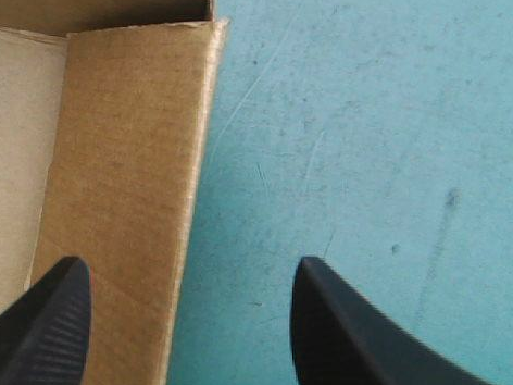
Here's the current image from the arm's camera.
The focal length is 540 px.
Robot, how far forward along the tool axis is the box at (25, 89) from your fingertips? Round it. 15 centimeters from the fingertips.
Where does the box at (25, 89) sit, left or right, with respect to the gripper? Going by the photo, left.
